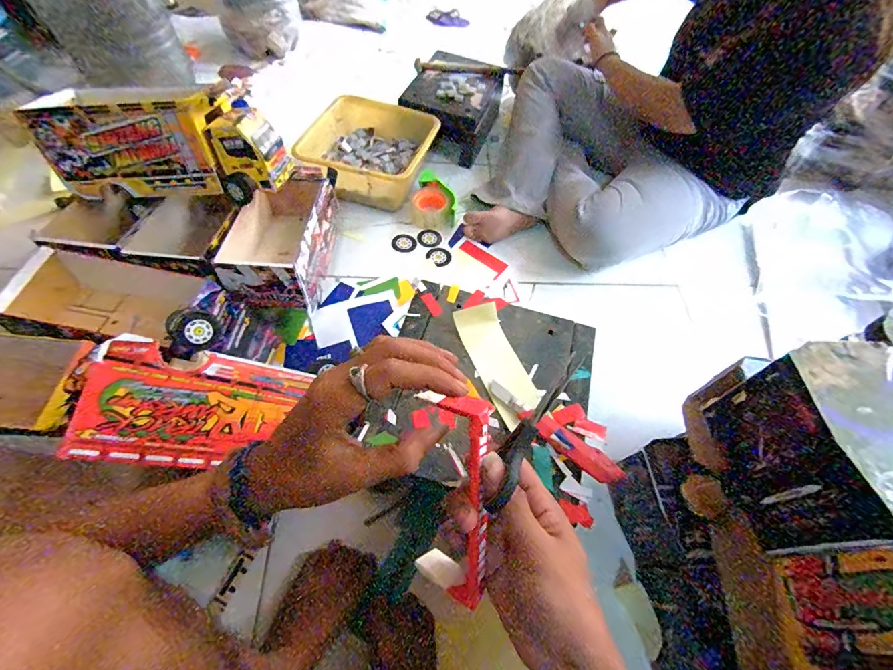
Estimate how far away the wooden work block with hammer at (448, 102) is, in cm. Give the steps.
Edges: (502, 75), (457, 164)
Actual size across the view ≈ 26.6 cm
Size in pixels = √((502 − 457)² + (164 − 75)²) = 100 px
Focal length ≈ 400 px
Distance from the camera = focal length × actual size / size in pixels = 400 × 26.6 / 100 = 106.4 cm
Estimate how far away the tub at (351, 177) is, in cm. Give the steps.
Edges: (294, 144), (409, 196)
Actual size across the view ≈ 31.1 cm
Size in pixels = √((409 − 294)² + (196 − 144)²) = 126 px
Distance from the camera = focal length × actual size / size in pixels = 400 × 31.1 / 126 = 98.7 cm
